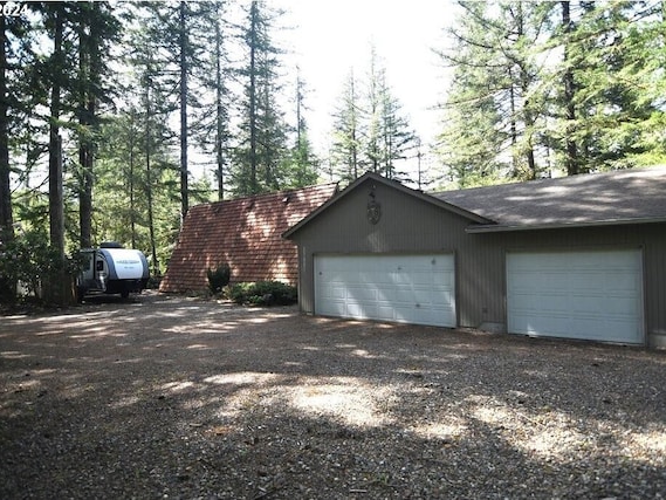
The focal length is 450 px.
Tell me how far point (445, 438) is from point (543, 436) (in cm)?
85

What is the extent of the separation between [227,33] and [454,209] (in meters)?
22.1

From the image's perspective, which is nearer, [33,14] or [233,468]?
[233,468]

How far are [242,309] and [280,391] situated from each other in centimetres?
904

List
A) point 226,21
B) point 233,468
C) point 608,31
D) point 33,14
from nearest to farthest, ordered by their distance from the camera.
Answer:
point 233,468 → point 33,14 → point 608,31 → point 226,21

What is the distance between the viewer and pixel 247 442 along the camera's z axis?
385 cm

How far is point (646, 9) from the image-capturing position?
1389 cm

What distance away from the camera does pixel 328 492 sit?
9.96 feet

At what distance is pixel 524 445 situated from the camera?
363 cm

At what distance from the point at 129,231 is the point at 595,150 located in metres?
25.3

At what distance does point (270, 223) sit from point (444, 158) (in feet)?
30.3

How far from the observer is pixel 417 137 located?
30.8 meters

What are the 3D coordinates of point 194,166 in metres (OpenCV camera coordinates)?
(-8.50, -5.12, 27.91)

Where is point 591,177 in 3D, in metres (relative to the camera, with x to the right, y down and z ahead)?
(6.24, -1.75, 10.59)

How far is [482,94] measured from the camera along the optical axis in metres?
19.6

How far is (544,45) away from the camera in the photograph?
1534cm

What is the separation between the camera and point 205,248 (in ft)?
65.8

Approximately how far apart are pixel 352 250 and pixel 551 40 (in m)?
10.7

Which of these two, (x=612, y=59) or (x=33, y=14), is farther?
(x=612, y=59)

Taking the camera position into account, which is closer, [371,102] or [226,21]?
[226,21]

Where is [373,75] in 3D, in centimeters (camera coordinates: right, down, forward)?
(288, -1219, 3121)

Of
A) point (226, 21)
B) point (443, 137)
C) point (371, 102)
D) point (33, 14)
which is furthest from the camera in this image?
point (371, 102)

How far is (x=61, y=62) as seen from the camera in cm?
1207
